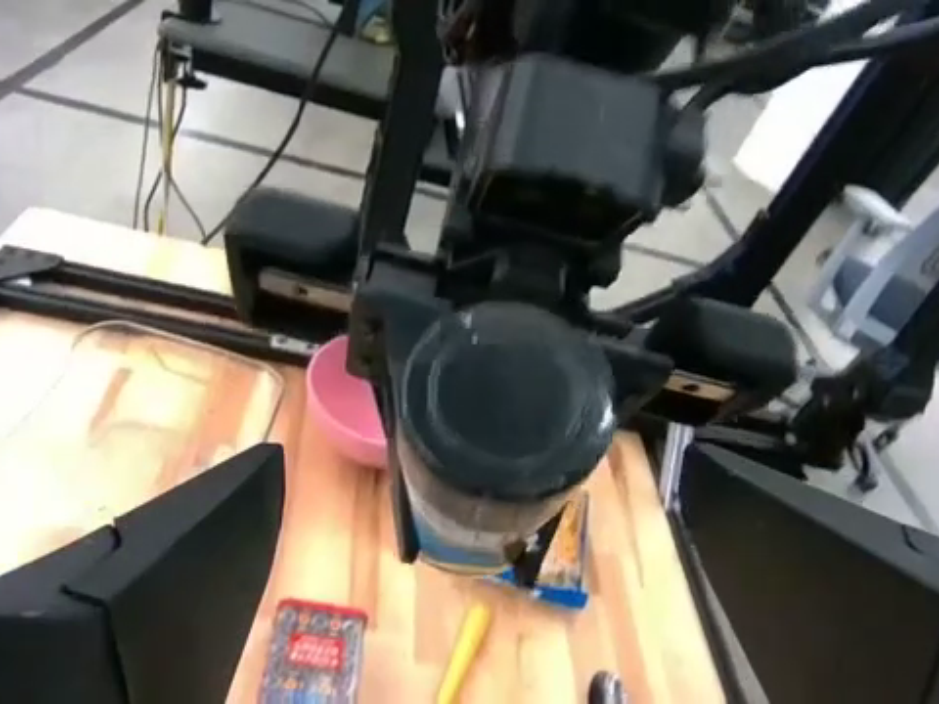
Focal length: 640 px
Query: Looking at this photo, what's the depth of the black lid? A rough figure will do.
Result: Approx. 5 inches
